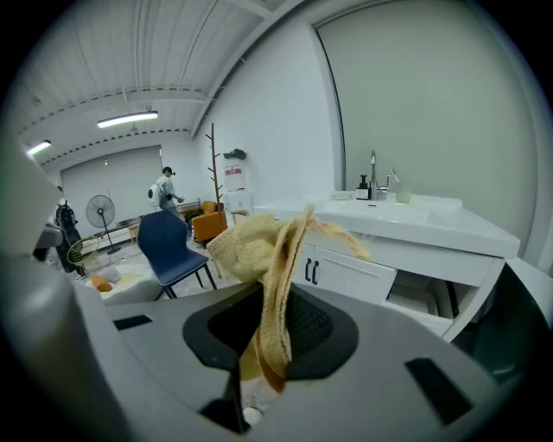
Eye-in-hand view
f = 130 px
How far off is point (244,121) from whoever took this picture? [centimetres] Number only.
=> 139.3
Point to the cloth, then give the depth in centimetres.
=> (263,255), 9.5 centimeters
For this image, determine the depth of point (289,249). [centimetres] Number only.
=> 9.5
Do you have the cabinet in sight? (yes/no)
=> yes
